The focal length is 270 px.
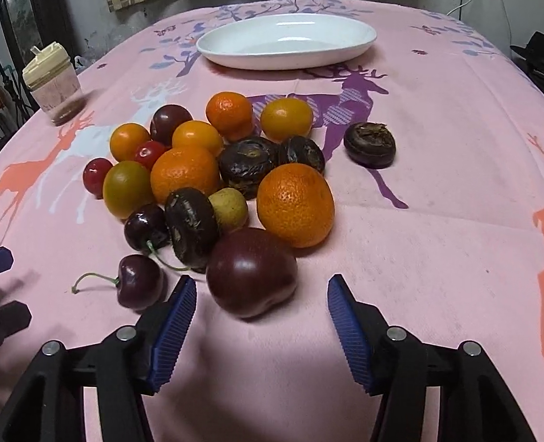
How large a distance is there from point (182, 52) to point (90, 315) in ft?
1.443

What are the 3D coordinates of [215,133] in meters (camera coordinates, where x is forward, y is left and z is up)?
(0.190, 0.041, 0.064)

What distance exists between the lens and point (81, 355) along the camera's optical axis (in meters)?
0.065

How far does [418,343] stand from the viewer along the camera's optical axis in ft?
0.229

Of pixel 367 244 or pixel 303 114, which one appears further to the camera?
pixel 303 114

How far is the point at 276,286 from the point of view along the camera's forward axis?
0.366 feet

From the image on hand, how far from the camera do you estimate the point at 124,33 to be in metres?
0.982

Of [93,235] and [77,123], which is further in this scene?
[77,123]

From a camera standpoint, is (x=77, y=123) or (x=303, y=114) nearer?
(x=303, y=114)

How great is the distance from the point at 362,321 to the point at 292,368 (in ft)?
0.145

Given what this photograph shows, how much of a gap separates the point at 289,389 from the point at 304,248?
74 millimetres

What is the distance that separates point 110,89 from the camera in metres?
0.341

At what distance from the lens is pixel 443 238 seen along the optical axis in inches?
5.50

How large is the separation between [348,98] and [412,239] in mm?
159

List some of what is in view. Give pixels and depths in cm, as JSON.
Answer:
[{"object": "dark plum", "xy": [251, 272], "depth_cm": 10.9}, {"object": "pink deer-print tablecloth", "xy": [461, 174], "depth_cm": 16.6}, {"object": "lidded jar", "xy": [52, 85], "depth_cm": 26.3}, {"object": "white oval plate", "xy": [286, 39], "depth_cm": 36.3}]

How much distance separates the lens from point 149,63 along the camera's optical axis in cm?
38.3

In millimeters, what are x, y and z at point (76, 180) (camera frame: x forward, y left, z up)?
(215, 190, 38)

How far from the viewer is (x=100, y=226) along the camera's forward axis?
0.177 meters
